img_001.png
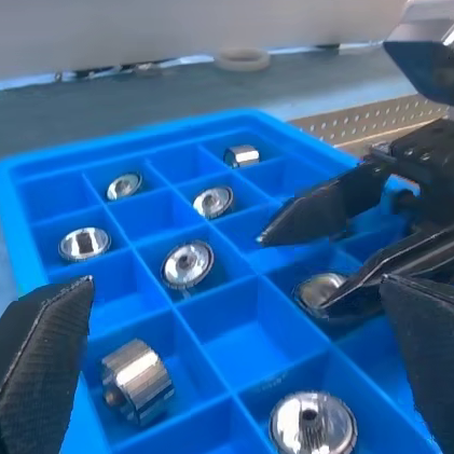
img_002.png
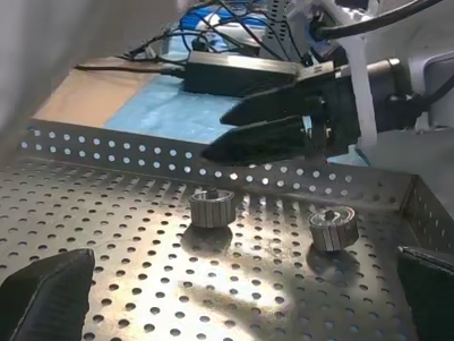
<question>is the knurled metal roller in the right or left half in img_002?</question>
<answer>Right</answer>
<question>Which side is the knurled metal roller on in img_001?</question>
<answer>Left</answer>
